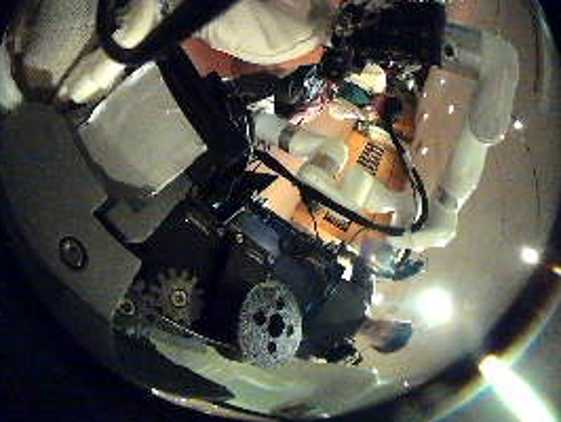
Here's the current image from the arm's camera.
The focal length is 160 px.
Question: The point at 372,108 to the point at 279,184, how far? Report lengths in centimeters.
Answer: ~221.7 centimetres

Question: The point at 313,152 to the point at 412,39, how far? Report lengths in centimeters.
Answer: ~35.5 centimetres

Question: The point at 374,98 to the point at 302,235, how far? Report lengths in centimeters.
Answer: ~106.6 centimetres

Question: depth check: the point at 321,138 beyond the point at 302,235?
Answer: Nope

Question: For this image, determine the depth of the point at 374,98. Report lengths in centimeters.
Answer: ~86.0 centimetres

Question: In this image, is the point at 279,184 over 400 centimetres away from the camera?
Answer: Nope

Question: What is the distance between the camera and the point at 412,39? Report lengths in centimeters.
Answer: ~7.6 centimetres

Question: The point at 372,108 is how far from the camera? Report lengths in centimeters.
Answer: ~89.1 centimetres

